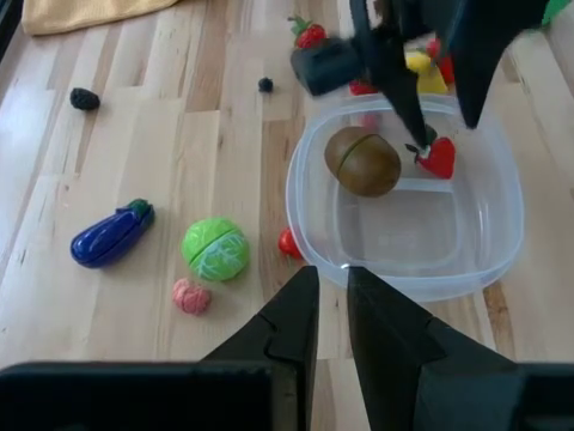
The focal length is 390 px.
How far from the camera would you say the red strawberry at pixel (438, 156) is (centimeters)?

It's about 32.9cm away.

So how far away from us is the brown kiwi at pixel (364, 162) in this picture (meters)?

0.315m, roughly.

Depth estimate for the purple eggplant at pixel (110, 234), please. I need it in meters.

It's about 0.314m away.

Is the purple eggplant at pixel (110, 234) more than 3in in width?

No

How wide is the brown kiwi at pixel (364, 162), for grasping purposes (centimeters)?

6.8cm, roughly.

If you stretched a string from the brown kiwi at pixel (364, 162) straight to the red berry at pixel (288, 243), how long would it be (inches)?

My estimate is 3.5in.

